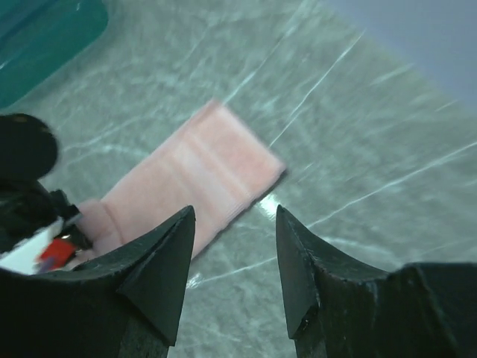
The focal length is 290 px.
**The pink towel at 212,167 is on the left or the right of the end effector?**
left

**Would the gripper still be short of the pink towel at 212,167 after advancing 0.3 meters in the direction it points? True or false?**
False.

